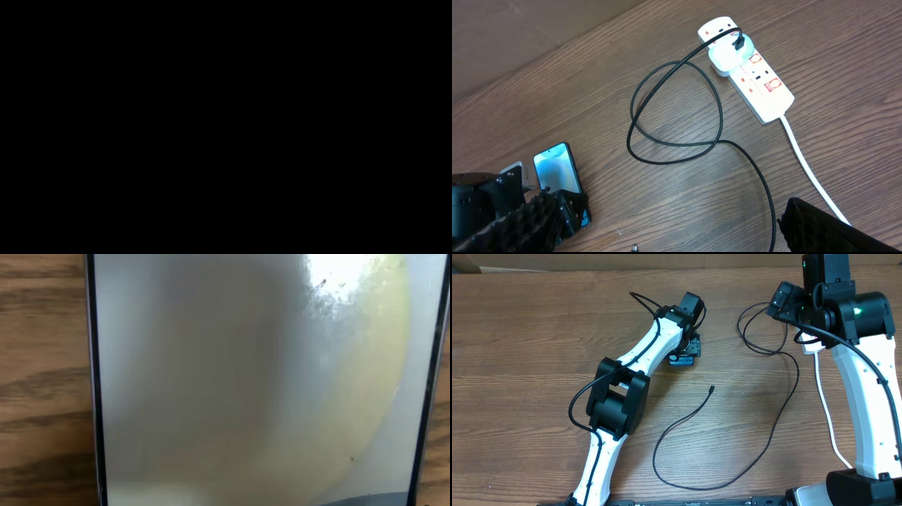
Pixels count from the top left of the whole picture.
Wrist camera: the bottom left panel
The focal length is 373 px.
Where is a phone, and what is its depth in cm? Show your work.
Position in the image: (258, 389)
Edge pixels: (94, 399), (429, 399)
Span in the image = 429 - 94 = 335 px
Physical span ≈ 7.2 cm
Depth = focal length · physical span / span in the image = 373 · 7.2 / 335 = 8.0 cm
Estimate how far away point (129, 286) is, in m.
0.071
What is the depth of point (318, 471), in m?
0.082
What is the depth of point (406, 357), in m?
0.076
